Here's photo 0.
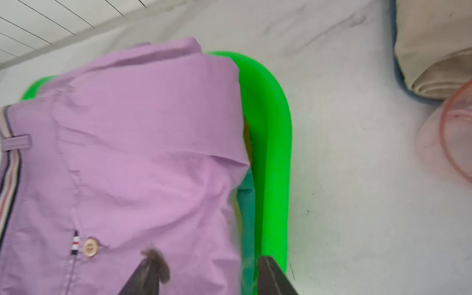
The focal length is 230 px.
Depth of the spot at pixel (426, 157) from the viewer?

8.5 in

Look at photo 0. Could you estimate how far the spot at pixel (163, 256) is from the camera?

6.1 in

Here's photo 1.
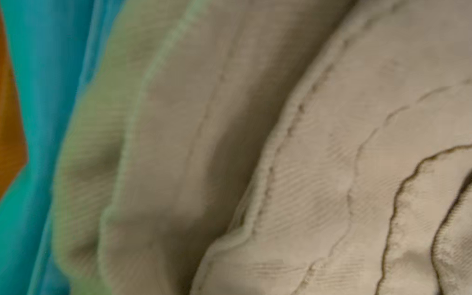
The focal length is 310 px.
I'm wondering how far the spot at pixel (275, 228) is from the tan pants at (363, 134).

1.3 in

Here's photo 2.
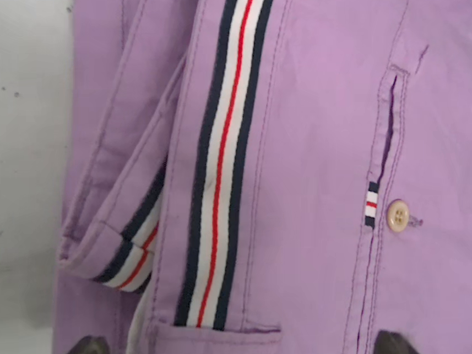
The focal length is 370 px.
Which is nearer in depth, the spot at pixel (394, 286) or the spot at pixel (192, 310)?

The spot at pixel (192, 310)

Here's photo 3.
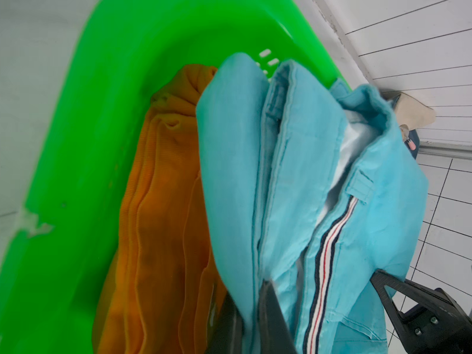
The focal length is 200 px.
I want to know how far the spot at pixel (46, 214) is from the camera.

2.5 in

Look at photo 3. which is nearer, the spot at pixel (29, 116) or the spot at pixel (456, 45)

The spot at pixel (29, 116)

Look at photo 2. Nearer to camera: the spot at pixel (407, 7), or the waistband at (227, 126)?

The waistband at (227, 126)

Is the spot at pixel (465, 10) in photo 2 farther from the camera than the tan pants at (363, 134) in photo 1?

Yep

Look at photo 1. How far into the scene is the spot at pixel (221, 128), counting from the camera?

2.9 in

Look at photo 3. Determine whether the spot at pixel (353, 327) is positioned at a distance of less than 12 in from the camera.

Yep

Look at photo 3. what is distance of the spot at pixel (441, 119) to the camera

17.8 in

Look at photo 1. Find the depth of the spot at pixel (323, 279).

3.7 in

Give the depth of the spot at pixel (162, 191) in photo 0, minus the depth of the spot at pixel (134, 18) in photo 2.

1.0 in

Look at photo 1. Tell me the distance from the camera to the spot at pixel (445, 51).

2.7 in

